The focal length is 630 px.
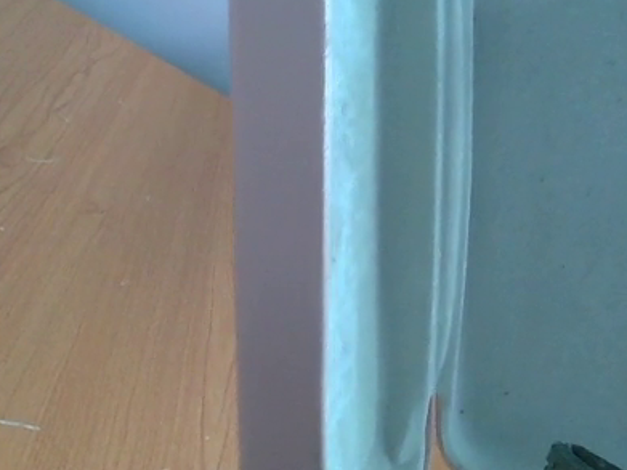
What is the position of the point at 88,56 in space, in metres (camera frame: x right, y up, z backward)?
(-0.221, 0.175, -0.604)

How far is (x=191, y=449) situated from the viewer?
351 millimetres

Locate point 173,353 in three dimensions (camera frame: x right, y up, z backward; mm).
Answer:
(-90, -76, -395)

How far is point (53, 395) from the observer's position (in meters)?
0.324

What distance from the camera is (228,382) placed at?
407 mm

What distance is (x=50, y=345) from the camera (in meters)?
0.345

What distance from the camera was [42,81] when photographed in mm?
528

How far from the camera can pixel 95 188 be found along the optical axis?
466mm

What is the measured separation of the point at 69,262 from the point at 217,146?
0.253 meters

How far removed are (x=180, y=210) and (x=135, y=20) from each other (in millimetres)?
320

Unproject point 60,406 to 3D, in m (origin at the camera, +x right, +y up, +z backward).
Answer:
(-0.135, -0.092, -0.321)

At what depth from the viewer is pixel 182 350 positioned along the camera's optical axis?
1.319 feet

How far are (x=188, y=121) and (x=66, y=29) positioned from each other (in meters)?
0.154

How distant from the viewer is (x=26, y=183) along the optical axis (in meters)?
0.427

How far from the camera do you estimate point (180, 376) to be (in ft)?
1.265
